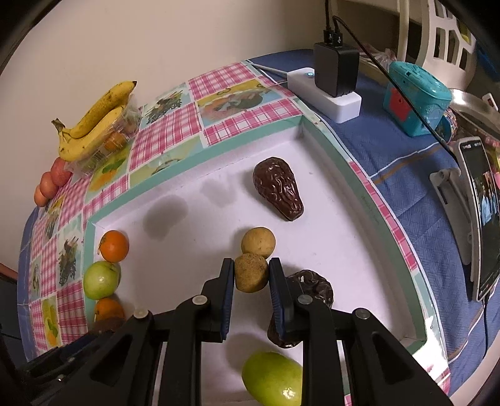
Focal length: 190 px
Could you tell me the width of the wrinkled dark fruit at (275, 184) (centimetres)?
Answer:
Roughly 2.9 centimetres
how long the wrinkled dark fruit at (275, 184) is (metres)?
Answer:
Roughly 0.054 metres
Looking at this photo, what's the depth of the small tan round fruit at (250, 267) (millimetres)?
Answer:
Roughly 115 millimetres
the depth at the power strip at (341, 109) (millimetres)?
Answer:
Roughly 186 millimetres
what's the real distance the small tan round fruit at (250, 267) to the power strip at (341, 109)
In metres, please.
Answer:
Roughly 0.205 metres
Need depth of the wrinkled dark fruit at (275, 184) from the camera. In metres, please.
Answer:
Roughly 0.148 metres
